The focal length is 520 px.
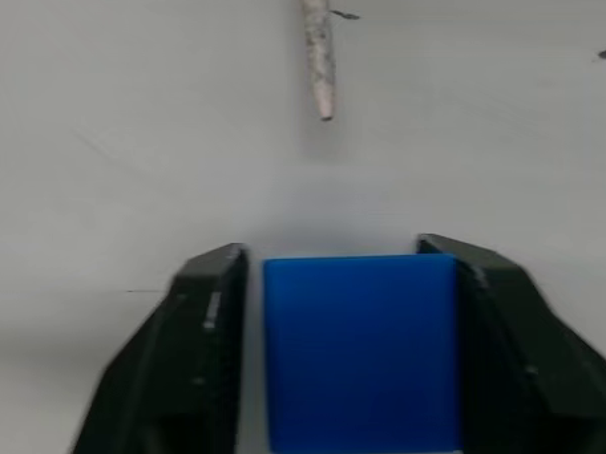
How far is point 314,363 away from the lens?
7.9cm

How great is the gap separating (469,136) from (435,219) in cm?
2.0

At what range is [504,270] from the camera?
78 millimetres

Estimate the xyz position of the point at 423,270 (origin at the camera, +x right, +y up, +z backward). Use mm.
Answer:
(18, -7, -81)

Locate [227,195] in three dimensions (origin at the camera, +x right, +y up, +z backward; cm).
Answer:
(-1.5, 0.6, -10.2)

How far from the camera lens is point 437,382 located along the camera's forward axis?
80 millimetres

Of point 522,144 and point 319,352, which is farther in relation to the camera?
point 522,144

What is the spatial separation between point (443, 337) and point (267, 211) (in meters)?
0.041

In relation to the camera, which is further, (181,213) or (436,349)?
(181,213)

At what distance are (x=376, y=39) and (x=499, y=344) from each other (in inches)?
2.71

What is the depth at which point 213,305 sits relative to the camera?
0.072 metres

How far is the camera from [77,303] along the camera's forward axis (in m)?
0.097

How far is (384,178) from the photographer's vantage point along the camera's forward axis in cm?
10.6

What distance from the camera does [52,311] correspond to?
9.6 cm

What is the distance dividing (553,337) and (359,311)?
1.04 inches

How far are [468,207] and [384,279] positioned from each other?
0.036 metres

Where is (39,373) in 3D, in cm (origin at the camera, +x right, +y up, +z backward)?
(-4.9, -2.7, -9.5)

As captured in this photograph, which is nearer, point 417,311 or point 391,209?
point 417,311

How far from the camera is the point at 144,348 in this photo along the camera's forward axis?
0.217 ft

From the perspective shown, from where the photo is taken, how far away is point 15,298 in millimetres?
96
